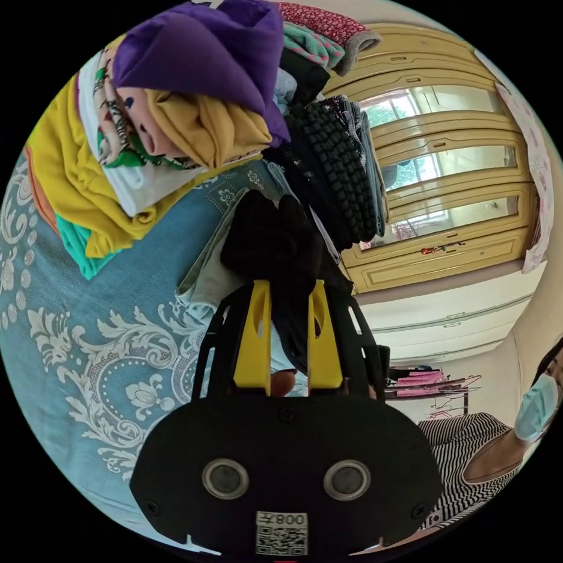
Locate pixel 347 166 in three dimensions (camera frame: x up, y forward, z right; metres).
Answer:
(0.335, 0.402, 0.189)

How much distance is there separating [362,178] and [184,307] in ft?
1.81

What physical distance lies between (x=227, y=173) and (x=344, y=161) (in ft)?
1.07

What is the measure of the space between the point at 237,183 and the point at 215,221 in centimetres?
14.2

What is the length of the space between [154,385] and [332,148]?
641 millimetres

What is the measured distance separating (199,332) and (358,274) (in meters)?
1.70

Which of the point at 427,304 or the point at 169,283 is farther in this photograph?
the point at 427,304

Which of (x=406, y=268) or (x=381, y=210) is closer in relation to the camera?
(x=381, y=210)

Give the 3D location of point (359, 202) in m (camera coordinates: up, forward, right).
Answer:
(0.250, 0.464, 0.242)

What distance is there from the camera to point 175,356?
196 millimetres

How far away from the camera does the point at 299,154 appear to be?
41.5 centimetres

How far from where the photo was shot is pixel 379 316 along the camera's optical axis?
1.88 metres

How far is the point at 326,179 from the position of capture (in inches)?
17.61

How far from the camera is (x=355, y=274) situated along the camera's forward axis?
65.60 inches

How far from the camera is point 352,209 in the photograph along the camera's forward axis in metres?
0.48

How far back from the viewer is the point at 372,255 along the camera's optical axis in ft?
4.55

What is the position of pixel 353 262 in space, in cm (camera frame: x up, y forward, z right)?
(18.8, 154.7, 69.6)

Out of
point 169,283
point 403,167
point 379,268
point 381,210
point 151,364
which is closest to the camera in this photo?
point 151,364

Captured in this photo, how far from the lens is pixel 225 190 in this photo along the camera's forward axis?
0.33 m

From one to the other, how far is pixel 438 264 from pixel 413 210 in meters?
0.60

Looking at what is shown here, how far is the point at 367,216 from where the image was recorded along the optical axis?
1.595 feet

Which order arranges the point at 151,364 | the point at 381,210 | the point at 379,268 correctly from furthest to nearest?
1. the point at 379,268
2. the point at 381,210
3. the point at 151,364
